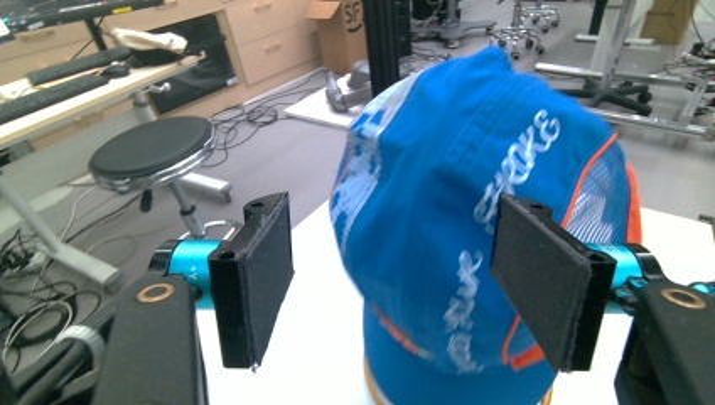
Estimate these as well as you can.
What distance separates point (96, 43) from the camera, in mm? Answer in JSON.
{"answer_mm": 1494}
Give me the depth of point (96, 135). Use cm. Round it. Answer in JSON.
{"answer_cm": 152}
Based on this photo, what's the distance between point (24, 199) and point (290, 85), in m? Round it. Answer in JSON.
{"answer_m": 1.90}
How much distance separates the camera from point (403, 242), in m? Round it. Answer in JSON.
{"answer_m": 0.17}
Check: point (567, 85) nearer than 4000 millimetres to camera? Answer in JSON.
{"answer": true}
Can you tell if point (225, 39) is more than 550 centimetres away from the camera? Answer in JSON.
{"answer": false}
